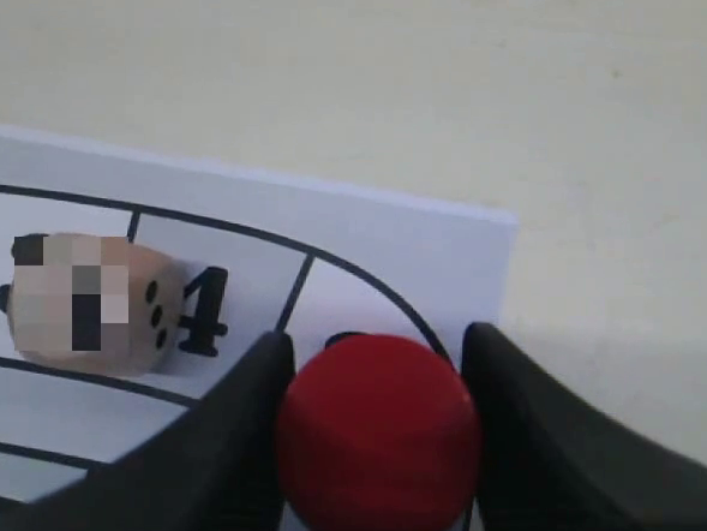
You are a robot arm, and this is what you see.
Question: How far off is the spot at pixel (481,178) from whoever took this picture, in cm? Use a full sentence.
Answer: In camera coordinates, the spot at pixel (481,178) has a depth of 15.8 cm.

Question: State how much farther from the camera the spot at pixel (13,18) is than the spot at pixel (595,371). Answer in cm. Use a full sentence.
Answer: How much farther the spot at pixel (13,18) is than the spot at pixel (595,371) from the camera: 2.5 cm.

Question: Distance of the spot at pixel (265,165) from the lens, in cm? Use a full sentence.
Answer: The range from the camera to the spot at pixel (265,165) is 16.3 cm.

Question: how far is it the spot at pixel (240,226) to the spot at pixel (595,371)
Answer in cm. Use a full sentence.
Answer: Going straight from the spot at pixel (240,226) to the spot at pixel (595,371) covers 9.9 cm.

